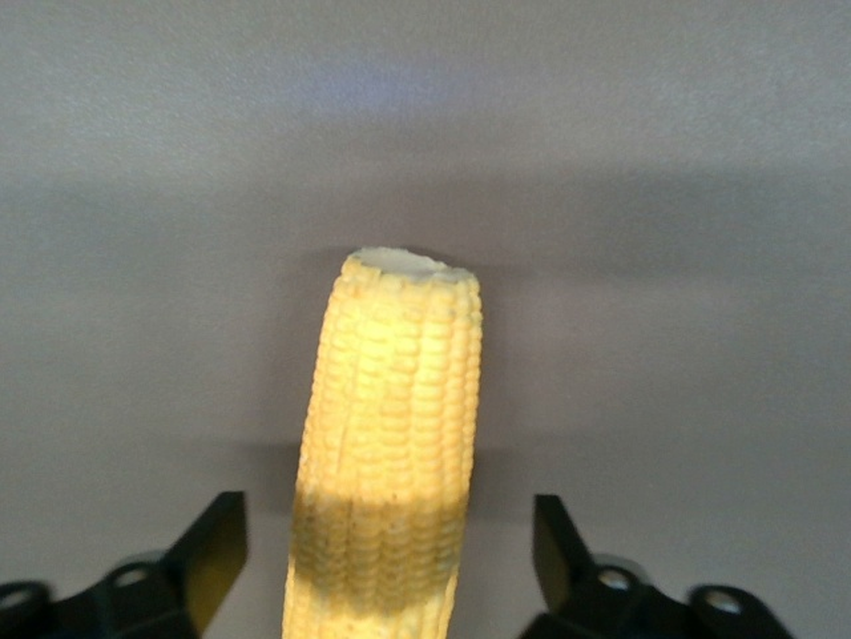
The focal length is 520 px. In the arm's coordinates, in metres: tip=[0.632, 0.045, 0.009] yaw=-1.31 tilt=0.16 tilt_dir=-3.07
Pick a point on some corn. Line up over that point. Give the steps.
Corn: pixel (396, 426)
Where the gripper would land: (395, 509)
Offset right in the picture: about 0.004 m
Offset up in the picture: about 0.042 m
Picture right, in the arm's axes = (cos(yaw), sin(yaw)) = (cos(-1.31), sin(-1.31)) = (0.258, -0.966)
Picture up, in the arm's axes = (-sin(yaw), cos(yaw)) = (0.966, 0.258)
Move = offset right * picture right + offset up * picture up = 0.004 * (0.258, -0.966) + 0.042 * (0.966, 0.258) = (0.042, 0.007) m
Goal = tip + move = (0.632, 0.045) + (0.042, 0.007) = (0.674, 0.052) m
Length of the move = sqrt(0.042^2 + 0.007^2) = 0.043 m
Already lined up (within 0.02 m)? 0.043 >= 0.02, so no
